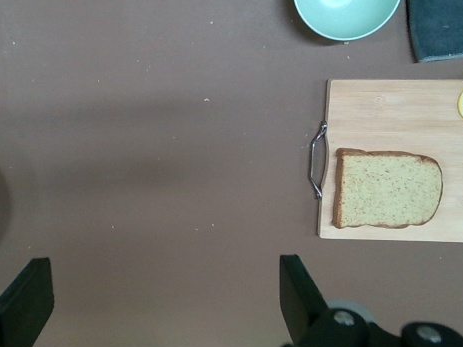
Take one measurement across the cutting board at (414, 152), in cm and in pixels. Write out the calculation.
Real size ~ 23.7 cm
Edge pixels: (412, 240), (416, 80)
Apparent size = sqrt((416 - 412)**2 + (240 - 80)**2) = 160 px
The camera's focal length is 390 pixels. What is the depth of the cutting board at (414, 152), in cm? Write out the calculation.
Distance from the camera = focal length * real size / apparent size = 390 * 23.7 / 160 = 57.8 cm
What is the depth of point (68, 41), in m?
0.552
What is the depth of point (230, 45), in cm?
54.0
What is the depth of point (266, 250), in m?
0.594
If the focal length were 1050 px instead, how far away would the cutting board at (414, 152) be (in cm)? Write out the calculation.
Distance from the camera = focal length * real size / apparent size = 1050 * 23.7 / 160 = 155.5 cm
